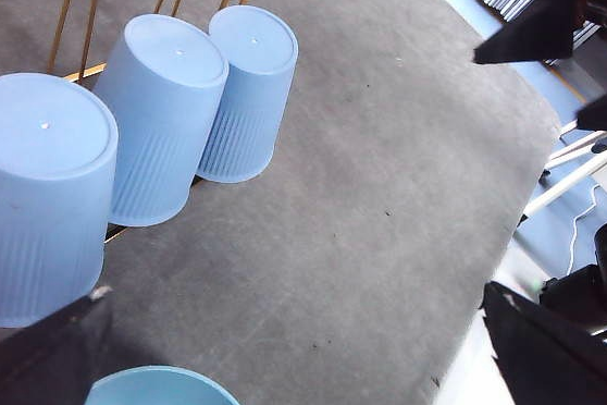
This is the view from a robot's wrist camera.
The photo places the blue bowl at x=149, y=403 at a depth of 270 millimeters.
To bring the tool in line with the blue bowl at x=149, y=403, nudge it left.
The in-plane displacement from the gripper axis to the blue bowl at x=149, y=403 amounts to 82 millimeters left and 137 millimeters down.
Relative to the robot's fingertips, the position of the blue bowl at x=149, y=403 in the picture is lower.
